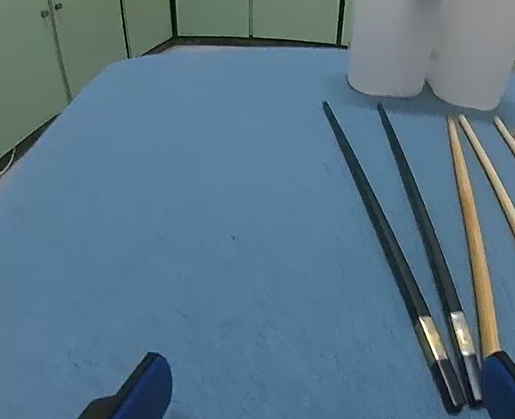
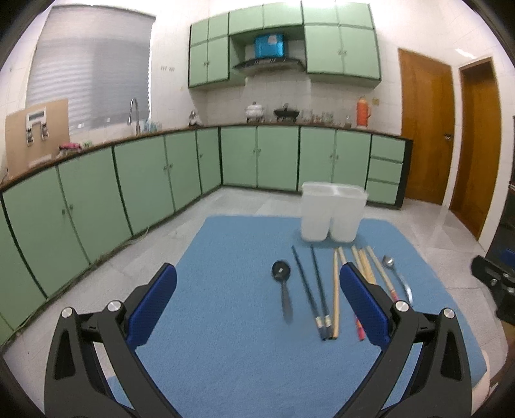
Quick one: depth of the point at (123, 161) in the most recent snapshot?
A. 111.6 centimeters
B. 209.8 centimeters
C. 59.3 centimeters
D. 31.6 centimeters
A
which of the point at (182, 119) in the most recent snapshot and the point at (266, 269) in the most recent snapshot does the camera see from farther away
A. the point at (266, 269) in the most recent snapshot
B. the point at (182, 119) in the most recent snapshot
B
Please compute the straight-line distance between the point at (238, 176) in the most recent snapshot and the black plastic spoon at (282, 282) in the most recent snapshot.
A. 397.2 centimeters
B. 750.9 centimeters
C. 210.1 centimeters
C
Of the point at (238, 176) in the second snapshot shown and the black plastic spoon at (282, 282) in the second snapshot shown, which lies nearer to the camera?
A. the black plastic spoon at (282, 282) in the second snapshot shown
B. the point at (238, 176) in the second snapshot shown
A
